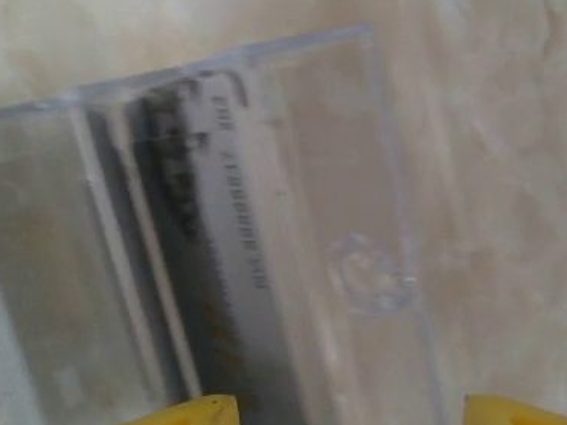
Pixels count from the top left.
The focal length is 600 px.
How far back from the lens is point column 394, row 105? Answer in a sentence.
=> Point column 394, row 105 sits 8.6 inches from the camera.
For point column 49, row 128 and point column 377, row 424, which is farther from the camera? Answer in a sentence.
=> Between point column 49, row 128 and point column 377, row 424, the greater distance from the camera belongs to point column 377, row 424.
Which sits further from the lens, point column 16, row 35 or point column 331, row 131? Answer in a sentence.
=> Comparing point column 331, row 131 with point column 16, row 35, the object at greater depth is point column 331, row 131.
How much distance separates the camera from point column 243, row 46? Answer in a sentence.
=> From the lens, point column 243, row 46 is about 7.7 inches away.
